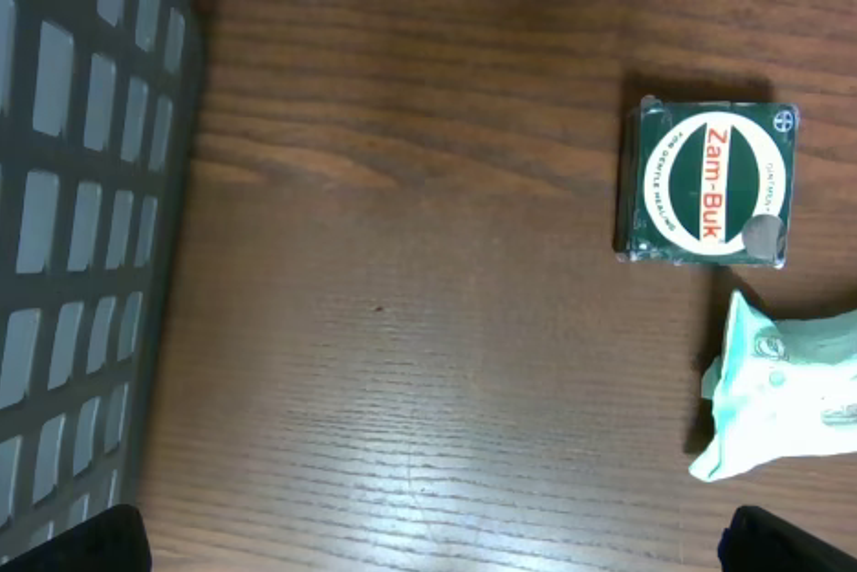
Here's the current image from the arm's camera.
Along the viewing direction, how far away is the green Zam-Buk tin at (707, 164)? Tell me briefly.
Looking through the camera, the green Zam-Buk tin at (707, 164) is about 23.1 centimeters away.

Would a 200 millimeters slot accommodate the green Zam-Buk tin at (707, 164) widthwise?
Yes

